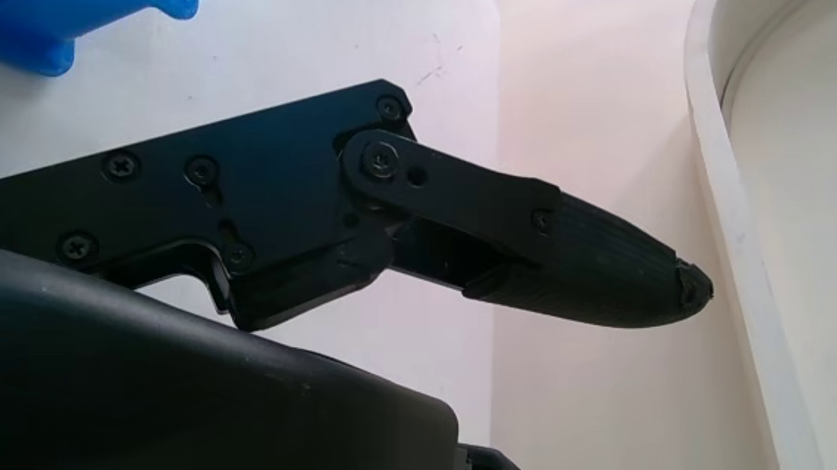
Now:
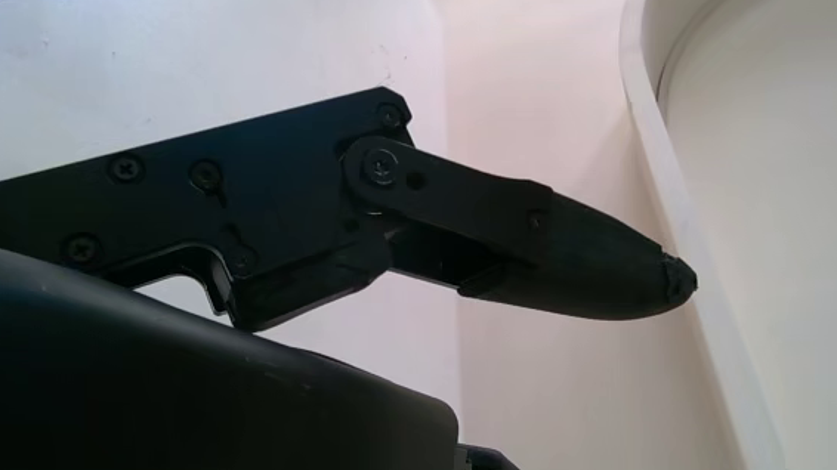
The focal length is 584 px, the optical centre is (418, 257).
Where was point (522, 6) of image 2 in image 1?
[586, 2]
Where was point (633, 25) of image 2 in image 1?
[701, 27]
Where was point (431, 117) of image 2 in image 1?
[482, 113]
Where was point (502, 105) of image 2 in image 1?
[556, 104]
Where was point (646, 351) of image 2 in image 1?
[689, 368]
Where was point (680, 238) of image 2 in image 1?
[736, 253]
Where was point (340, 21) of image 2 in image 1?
[395, 9]
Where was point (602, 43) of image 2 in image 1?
[667, 44]
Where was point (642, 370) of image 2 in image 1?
[683, 388]
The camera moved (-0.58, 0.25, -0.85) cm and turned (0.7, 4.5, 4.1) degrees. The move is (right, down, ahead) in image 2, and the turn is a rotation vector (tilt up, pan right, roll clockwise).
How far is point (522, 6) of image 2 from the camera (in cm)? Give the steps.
In image 1: (586, 2)
Lens distortion: small
With the camera's turn undone = (586, 2) rotated by (-0.7, -4.5, -4.1) degrees = (519, 5)
Shift in x = 519 - 522 = -3 px, too small to triangulate
Estimated depth: about 89.3 cm
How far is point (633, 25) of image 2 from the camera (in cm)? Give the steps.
In image 1: (701, 27)
Lens distortion: small
With the camera's turn undone = (701, 27) rotated by (-0.7, -4.5, -4.1) degrees = (629, 25)
Shift in x = 629 - 633 = -4 px, too small to triangulate
Estimated depth: about 66.5 cm
